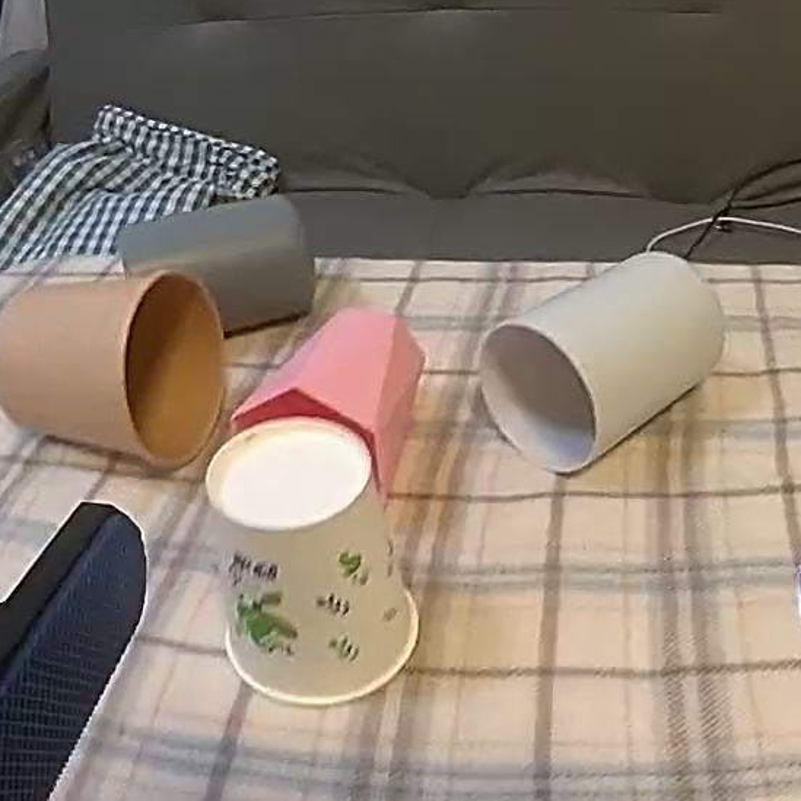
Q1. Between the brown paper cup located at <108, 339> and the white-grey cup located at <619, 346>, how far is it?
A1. 212 mm

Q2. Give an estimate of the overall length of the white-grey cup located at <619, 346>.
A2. 115 mm

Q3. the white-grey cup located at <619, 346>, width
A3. 65 mm

